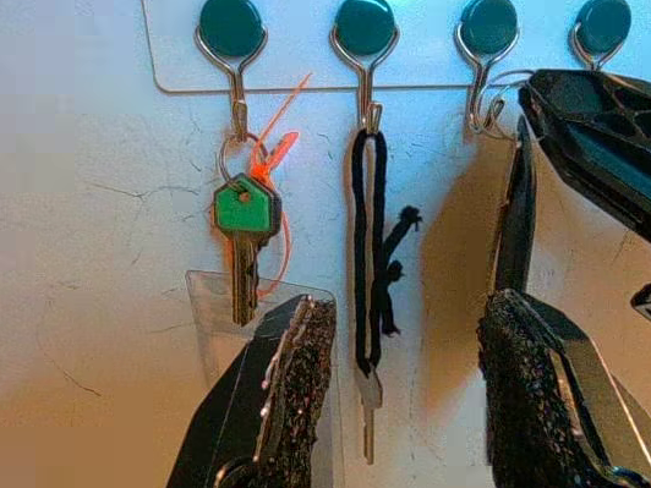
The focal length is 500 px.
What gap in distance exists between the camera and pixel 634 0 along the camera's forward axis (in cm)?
12.8

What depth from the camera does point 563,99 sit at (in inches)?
4.33

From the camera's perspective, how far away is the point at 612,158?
0.10 meters

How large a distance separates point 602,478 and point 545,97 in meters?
0.08

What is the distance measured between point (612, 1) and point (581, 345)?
10.0 cm

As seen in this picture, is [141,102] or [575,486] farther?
[141,102]

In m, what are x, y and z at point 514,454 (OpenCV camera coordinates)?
(0.030, 0.034, 0.078)

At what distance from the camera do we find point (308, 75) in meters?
0.13

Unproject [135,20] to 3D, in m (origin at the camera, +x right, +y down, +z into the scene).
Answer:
(-0.044, -0.052, 0.119)

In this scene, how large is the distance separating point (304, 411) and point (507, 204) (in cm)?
9.0

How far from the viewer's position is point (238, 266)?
140 mm

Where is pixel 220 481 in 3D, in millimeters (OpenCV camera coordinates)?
(-13, 30, 64)

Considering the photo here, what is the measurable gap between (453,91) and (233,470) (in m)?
0.11

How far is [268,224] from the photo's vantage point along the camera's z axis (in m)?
0.13

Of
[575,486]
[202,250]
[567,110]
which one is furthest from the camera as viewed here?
[202,250]

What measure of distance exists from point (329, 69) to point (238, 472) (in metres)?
0.10

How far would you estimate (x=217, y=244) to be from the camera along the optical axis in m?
0.14

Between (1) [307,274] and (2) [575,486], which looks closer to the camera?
(2) [575,486]

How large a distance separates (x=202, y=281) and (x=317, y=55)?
0.230 ft

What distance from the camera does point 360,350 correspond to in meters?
0.16

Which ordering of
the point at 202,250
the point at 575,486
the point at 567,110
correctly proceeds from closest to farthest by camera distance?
the point at 575,486
the point at 567,110
the point at 202,250

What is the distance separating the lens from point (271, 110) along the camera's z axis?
132 mm

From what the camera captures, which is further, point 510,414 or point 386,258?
point 386,258
